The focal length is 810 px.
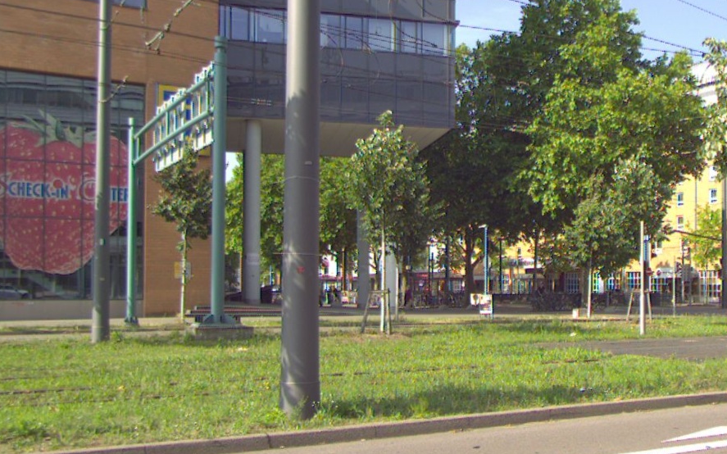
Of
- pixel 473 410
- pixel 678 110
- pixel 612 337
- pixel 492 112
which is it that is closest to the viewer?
pixel 473 410

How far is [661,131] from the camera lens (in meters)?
49.5

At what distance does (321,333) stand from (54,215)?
20.4 meters

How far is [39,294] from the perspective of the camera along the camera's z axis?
3644cm

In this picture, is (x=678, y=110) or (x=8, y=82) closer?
(x=8, y=82)

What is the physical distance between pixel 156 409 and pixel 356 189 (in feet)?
44.9

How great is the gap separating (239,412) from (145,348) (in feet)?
33.1

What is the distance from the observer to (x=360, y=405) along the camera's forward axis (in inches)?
335

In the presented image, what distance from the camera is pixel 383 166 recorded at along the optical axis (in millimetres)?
22116

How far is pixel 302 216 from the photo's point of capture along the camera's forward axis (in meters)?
7.97

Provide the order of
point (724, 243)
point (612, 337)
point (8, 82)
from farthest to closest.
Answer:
point (724, 243) > point (8, 82) > point (612, 337)

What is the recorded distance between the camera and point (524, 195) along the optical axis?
156ft

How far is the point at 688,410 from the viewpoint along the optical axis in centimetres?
826

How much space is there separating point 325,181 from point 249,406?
202 feet

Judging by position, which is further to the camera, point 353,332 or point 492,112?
point 492,112

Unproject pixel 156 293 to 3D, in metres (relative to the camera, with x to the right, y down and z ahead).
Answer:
(-9.47, 3.01, 38.17)

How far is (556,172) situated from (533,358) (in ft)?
109

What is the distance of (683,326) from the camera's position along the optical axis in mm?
24788

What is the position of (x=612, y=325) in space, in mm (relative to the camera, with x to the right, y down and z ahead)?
(7970, 3011, 25054)

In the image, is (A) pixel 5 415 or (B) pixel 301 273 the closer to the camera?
(B) pixel 301 273

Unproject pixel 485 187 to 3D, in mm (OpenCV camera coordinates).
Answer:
(8279, -2574, 53937)

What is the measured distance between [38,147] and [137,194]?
14.6 ft

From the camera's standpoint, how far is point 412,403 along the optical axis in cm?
797
